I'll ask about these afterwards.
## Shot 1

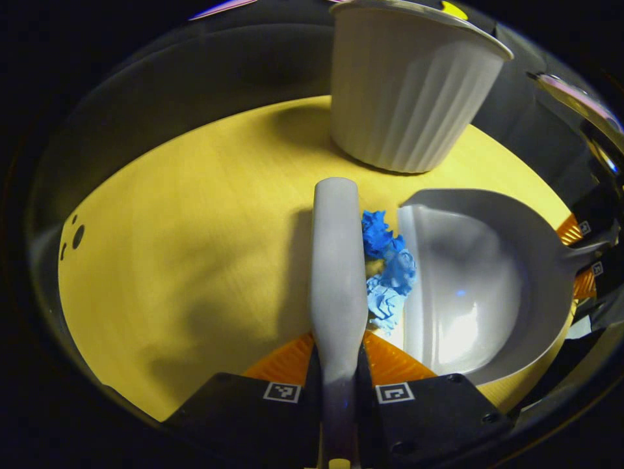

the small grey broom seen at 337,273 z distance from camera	4.6 inches
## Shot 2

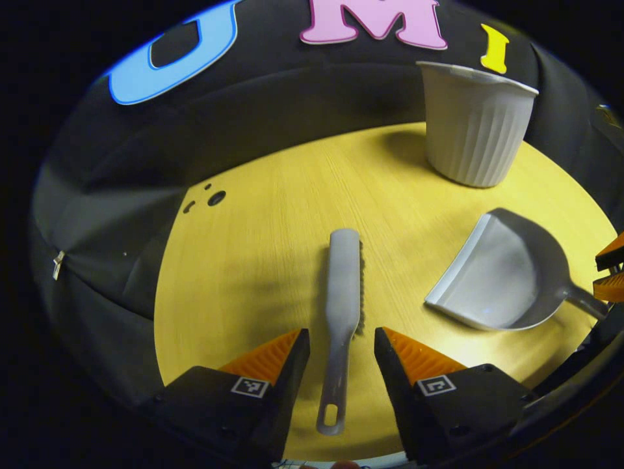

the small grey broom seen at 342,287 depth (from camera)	7.5 inches
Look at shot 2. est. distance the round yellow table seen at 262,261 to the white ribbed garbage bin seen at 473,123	15.5 inches
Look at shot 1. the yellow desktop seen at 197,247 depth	7.1 inches
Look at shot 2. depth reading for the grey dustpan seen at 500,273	7.4 inches
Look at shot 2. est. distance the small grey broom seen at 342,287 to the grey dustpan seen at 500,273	8.8 inches
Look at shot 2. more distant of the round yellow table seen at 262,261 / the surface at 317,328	The round yellow table seen at 262,261
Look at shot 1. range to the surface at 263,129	10.5 inches
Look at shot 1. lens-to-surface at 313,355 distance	4.0 inches
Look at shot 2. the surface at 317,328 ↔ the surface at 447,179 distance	14.5 inches
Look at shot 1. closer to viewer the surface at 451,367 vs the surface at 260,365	The surface at 260,365
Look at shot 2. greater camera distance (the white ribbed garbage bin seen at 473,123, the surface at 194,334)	The surface at 194,334
